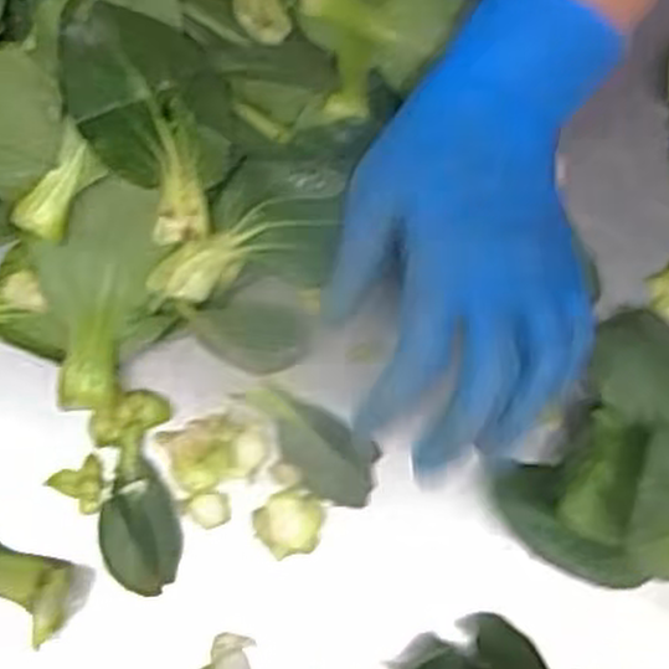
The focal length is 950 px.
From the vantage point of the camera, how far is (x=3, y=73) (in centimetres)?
39.0

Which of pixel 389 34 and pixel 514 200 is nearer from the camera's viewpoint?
pixel 514 200

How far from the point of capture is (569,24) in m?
0.348

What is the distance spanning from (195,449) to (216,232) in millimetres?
90

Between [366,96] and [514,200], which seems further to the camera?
[366,96]

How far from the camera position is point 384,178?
352 mm

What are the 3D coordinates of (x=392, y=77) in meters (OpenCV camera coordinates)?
(0.026, -0.113, 0.407)

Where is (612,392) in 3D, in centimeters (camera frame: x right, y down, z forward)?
(11.1, 2.3, 38.4)

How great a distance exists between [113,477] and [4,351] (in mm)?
73

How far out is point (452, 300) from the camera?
33.8 centimetres

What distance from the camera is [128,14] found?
14.26 inches

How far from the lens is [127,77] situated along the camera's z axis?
0.353 metres

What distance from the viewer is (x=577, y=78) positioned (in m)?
0.351

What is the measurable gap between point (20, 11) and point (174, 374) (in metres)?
0.172

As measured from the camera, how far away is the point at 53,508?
1.319 ft

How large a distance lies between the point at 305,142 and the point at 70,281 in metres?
0.115

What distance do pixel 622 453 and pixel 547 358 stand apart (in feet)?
0.202

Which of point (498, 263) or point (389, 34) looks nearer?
point (498, 263)

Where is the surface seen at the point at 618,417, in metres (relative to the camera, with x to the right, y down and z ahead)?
(0.112, 0.032, 0.380)

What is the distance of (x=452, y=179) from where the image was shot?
342 millimetres
